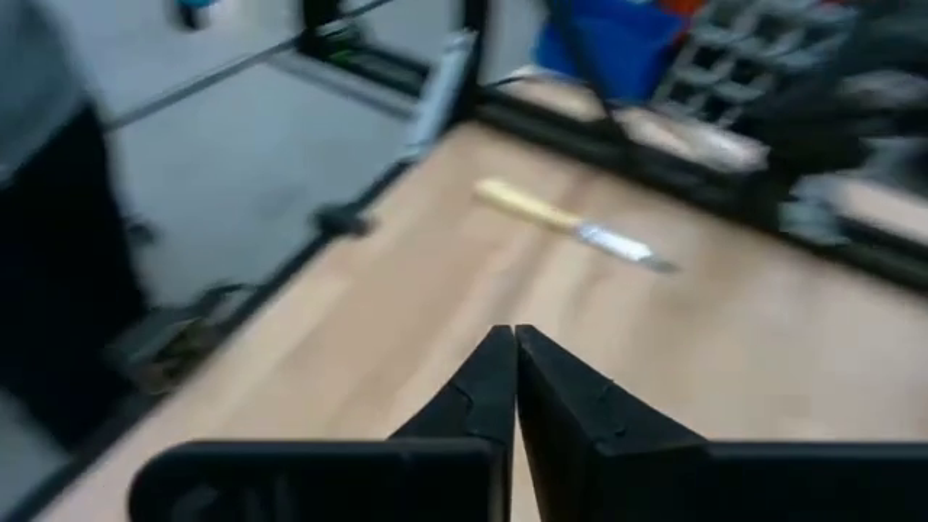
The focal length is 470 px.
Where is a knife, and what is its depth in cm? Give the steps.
Pixel: (569, 226)
Endpoints: (476, 184), (672, 271)
Size in the image = sqrt((672 - 476)**2 + (271 - 184)**2) = 214 px
Physical size ~ 21.9 cm
Depth = focal length * physical size / size in the image = 470 * 21.9 / 214 = 48.1 cm
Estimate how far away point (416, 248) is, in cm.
44.3
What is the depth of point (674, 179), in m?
0.52
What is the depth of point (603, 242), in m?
0.47
